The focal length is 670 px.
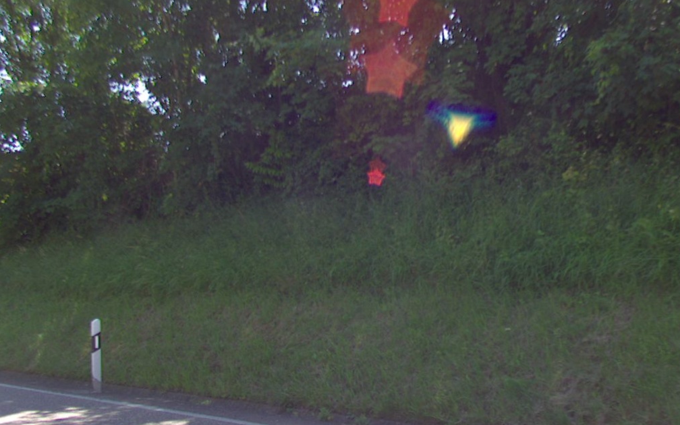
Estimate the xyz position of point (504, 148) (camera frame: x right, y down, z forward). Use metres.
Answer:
(2.59, -0.96, 10.67)

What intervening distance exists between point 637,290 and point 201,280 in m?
7.51

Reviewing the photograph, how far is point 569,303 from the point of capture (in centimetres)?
772

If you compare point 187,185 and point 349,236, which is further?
point 187,185

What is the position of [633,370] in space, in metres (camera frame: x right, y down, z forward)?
(2.88, 1.50, 6.43)

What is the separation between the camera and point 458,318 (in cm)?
832

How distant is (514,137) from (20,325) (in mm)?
10913

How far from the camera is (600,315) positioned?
7.30m

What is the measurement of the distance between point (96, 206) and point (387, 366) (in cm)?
1107

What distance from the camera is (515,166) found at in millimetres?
10836

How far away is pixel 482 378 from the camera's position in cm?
723

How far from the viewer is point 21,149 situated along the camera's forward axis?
2032cm

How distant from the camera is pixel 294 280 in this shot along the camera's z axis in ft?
35.6

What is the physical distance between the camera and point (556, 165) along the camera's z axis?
1029cm

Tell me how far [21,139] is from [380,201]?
1348 centimetres

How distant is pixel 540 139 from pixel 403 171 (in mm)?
2879

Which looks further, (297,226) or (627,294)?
(297,226)

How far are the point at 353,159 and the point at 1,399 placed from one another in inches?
282

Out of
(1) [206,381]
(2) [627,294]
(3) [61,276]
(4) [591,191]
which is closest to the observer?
(2) [627,294]

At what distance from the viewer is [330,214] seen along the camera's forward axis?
1223 centimetres

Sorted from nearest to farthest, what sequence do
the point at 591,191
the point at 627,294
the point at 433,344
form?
1. the point at 627,294
2. the point at 433,344
3. the point at 591,191

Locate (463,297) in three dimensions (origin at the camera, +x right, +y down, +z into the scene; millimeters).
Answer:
(1617, 1079, 8702)

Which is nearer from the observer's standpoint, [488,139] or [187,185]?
[488,139]
